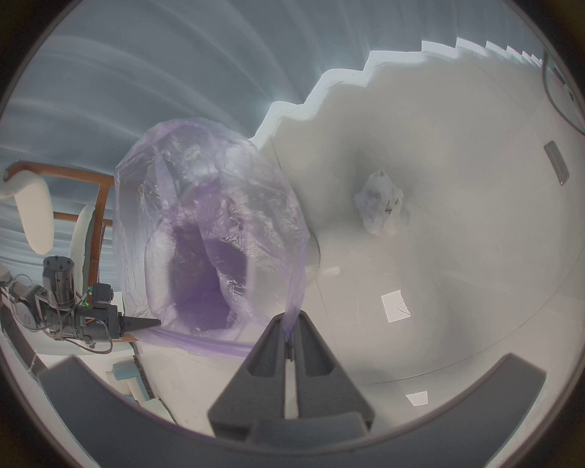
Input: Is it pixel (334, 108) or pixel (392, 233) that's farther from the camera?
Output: Pixel (334, 108).
